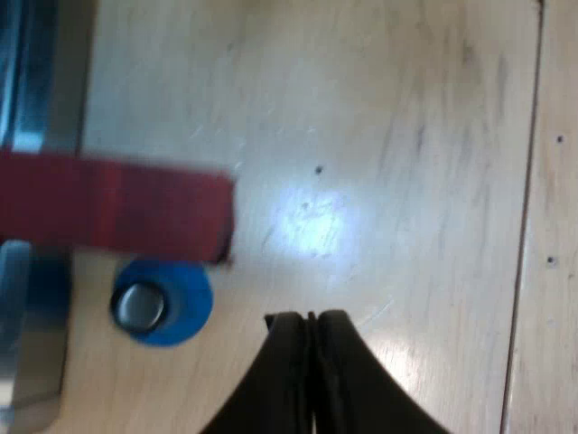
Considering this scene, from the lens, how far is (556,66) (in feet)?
1.044

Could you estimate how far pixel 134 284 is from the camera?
0.737ft

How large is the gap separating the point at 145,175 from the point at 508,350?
0.261 m

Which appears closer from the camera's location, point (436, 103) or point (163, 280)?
point (163, 280)

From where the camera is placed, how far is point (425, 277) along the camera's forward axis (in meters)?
0.306

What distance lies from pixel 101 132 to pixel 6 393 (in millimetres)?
137

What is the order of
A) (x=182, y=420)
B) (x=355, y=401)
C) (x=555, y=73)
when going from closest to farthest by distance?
(x=355, y=401) < (x=182, y=420) < (x=555, y=73)

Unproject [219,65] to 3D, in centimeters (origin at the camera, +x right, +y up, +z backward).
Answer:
(-4.2, 9.1, -30.2)

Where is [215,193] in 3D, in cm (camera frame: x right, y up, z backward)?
(-1.6, 0.7, -10.8)

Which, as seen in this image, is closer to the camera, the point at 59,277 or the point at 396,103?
the point at 59,277

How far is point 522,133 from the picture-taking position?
1.032 ft

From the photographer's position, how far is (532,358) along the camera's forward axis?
12.14 inches

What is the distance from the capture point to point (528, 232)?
1.023ft

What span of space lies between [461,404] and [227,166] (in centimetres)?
18.4

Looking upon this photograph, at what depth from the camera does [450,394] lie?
303mm

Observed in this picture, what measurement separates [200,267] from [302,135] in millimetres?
92

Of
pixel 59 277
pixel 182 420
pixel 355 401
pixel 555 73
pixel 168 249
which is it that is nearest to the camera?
pixel 355 401

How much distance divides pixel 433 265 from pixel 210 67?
0.541 feet

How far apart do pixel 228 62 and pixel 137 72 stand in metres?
0.049

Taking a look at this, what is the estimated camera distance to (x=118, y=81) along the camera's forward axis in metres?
0.296

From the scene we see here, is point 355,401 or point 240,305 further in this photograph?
point 240,305

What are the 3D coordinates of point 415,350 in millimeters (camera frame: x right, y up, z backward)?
(66, -66, -303)

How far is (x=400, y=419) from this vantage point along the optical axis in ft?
0.248
